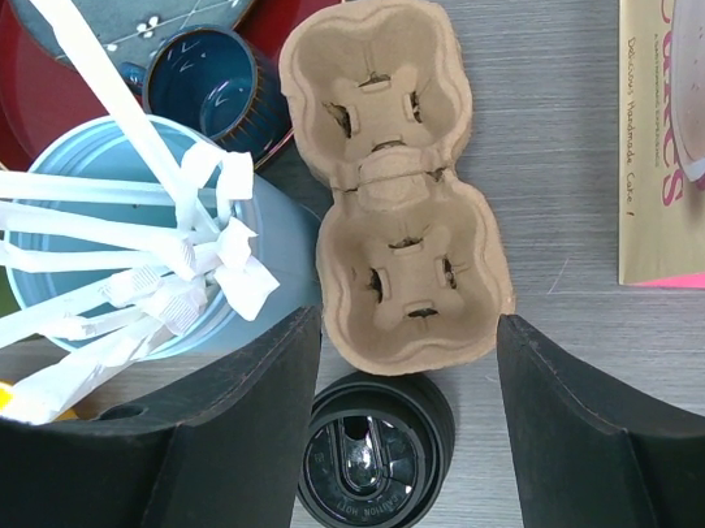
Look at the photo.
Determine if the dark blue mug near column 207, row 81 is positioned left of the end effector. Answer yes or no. yes
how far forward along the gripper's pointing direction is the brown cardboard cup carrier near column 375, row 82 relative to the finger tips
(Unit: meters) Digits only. 0.219
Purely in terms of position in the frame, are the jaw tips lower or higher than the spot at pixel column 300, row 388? higher
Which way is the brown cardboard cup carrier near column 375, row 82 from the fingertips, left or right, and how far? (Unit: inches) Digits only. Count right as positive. -1.0
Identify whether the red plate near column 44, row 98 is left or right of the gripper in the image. left
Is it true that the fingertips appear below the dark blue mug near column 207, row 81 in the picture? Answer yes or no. yes
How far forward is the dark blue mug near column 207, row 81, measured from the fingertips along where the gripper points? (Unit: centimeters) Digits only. 23.9
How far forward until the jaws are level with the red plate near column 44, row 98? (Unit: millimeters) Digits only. 265
